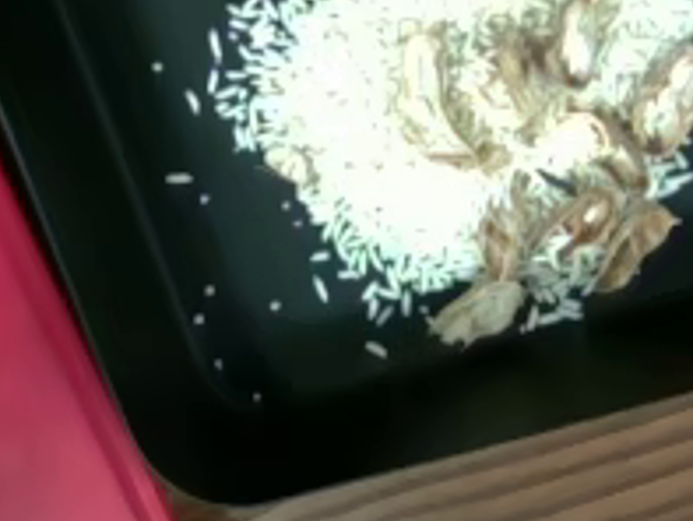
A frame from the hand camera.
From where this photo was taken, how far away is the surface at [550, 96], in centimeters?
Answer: 27.3
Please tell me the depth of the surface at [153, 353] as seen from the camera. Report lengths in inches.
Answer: 11.5
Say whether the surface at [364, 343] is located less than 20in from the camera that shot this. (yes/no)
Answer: yes
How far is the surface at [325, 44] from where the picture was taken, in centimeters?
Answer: 27.9
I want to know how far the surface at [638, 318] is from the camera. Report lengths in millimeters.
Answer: 291
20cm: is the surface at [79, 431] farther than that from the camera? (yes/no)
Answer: yes
